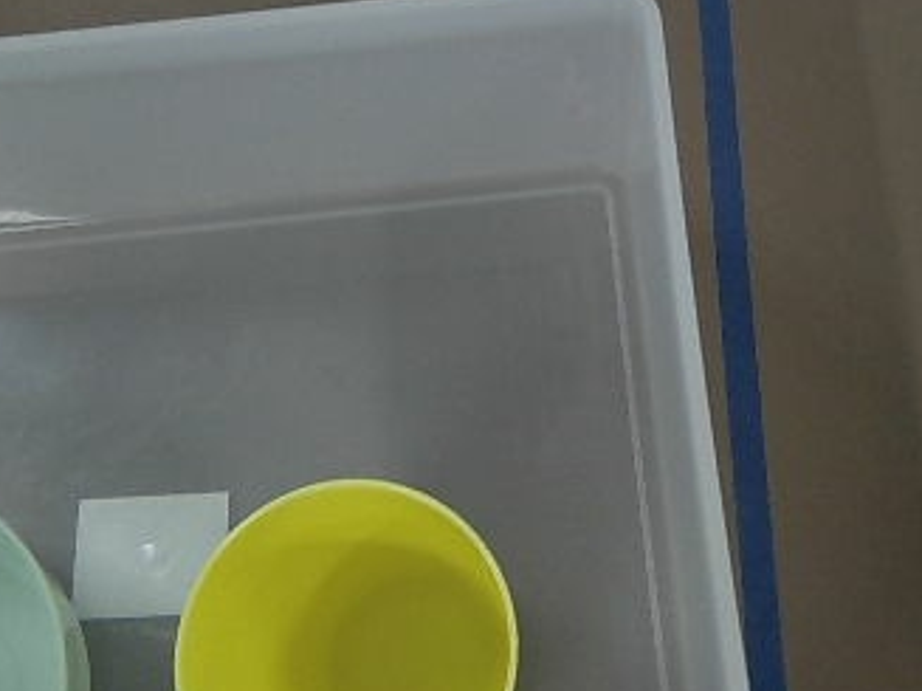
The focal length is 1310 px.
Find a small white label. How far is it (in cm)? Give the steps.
Location: (145, 551)
Edge pixels: (150, 497), (150, 616)
Apparent size = 616 − 497 = 119 px
Physical size ≈ 3.4 cm
Distance from the camera = focal length × physical size ÷ apparent size = 1310 × 3.4 ÷ 119 = 37.4 cm
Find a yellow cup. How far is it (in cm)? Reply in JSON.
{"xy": [345, 658], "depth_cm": 36.6}
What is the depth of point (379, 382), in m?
0.396
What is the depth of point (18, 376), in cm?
40.2
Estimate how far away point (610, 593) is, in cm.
37.3
